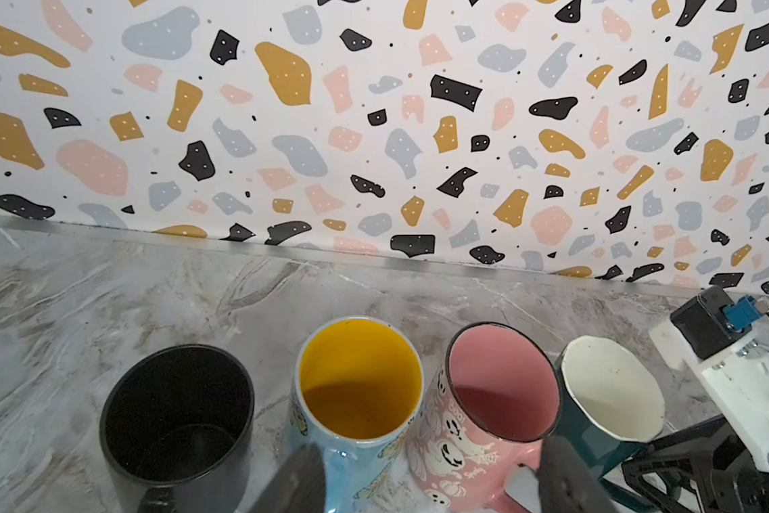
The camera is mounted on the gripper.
Would turning the camera left reduce the error in centring the dark green mug at (619, 382)? no
Which piece, right or left, would the dark green mug at (619, 382) land in if the picture were sliced top to bottom at a point between the yellow-lined blue mug at (358, 373) and the dark green mug at (619, 382)? right
Reading across the image the way English is read, which one comes later, the pink mug at (489, 373) or the yellow-lined blue mug at (358, 373)? the pink mug
Would the black mug at (178, 410) survive a crop that discards everything to the left of the gripper? no
